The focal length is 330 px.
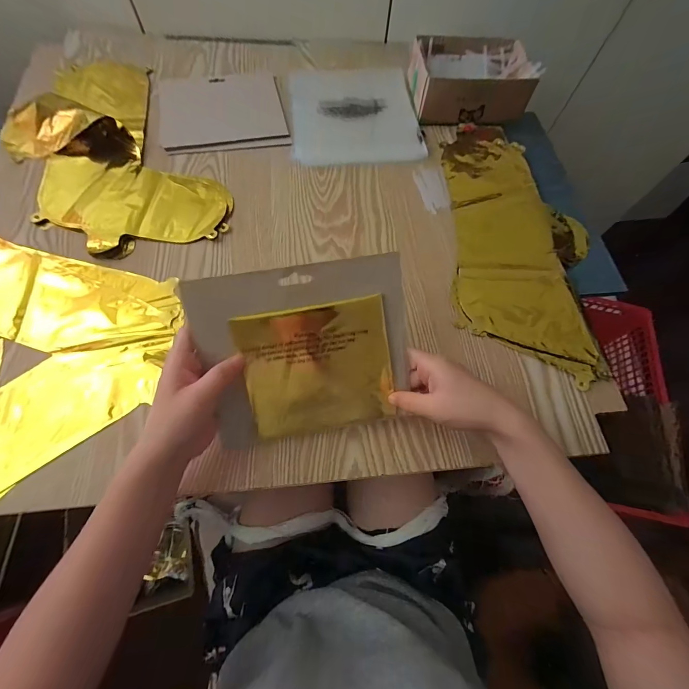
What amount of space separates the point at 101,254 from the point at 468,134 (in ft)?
1.967

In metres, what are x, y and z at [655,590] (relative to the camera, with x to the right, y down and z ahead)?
(0.249, 0.197, 0.268)

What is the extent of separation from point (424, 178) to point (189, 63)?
0.491 m

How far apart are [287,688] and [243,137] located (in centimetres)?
68.5

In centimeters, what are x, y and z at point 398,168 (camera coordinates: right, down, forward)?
(8.5, -27.8, 52.9)

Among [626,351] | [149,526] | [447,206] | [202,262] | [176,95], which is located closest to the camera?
[149,526]

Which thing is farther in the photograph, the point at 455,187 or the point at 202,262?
the point at 455,187

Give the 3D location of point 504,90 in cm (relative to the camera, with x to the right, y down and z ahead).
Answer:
(25.7, -40.8, 53.7)

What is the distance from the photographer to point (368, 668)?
0.910ft

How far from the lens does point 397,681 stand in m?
0.257

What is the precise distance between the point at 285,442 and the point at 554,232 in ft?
1.601

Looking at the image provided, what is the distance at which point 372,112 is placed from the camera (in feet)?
1.909

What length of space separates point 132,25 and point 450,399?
35.01 inches

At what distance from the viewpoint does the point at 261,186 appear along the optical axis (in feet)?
1.638

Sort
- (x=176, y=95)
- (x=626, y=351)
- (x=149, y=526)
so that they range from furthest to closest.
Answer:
(x=626, y=351) > (x=176, y=95) > (x=149, y=526)

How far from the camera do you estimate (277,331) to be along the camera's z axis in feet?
0.974

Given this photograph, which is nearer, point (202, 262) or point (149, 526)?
point (149, 526)

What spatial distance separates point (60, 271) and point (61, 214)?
3.68 inches

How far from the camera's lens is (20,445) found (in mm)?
337

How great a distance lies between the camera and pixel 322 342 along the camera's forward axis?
309 millimetres

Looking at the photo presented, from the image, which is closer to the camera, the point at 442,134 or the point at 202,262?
the point at 202,262

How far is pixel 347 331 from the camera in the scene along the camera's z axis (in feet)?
1.022

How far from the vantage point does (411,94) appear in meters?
0.595
